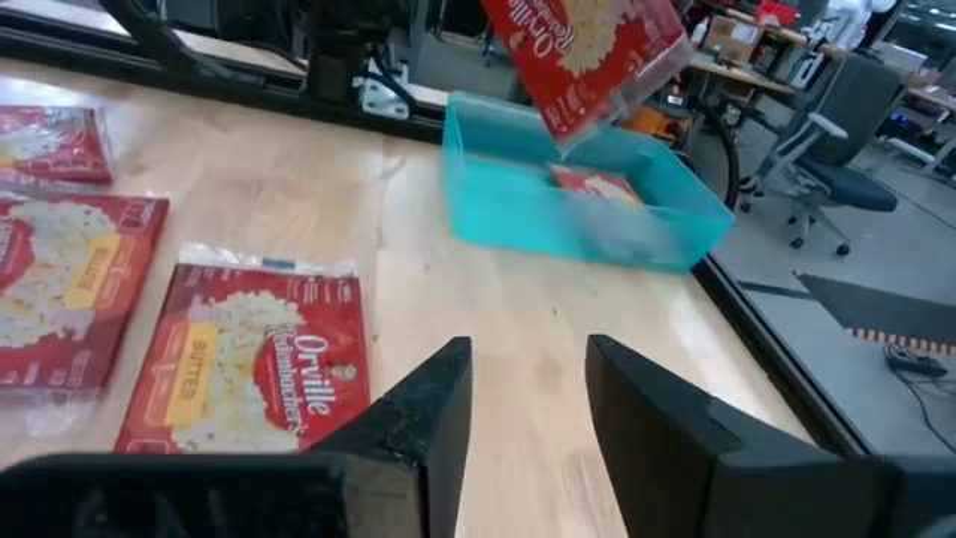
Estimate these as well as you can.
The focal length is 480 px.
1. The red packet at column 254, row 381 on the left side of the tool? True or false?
True
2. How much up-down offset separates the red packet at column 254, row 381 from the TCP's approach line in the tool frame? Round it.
Down 8 cm
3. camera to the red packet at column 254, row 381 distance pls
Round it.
Approximately 23 cm
